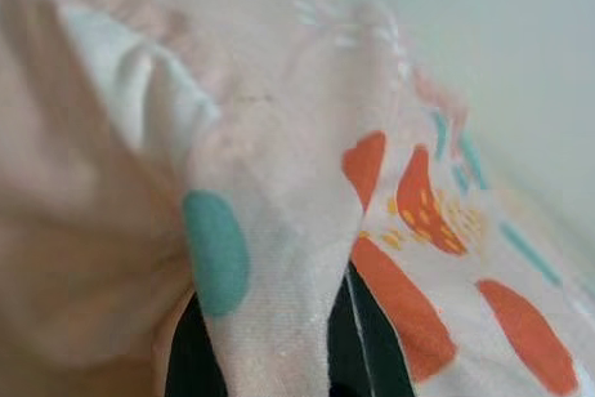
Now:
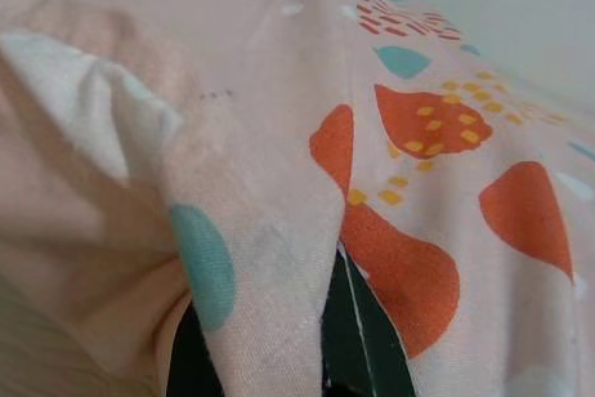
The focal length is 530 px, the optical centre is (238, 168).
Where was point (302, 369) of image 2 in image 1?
moved
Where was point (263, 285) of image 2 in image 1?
moved
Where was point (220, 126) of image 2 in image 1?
moved
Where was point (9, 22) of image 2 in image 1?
moved
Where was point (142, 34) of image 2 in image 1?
moved
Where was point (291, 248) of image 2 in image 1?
moved
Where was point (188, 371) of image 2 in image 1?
on the gripper
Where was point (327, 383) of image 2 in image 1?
on the gripper
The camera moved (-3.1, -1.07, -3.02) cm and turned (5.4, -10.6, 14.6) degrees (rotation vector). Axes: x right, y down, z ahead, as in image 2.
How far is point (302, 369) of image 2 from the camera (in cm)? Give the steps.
In image 1: it moved, so can't triangulate
Estimated depth: about 6.3 cm
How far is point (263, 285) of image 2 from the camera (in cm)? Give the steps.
In image 1: it moved, so can't triangulate
Estimated depth: about 6.6 cm
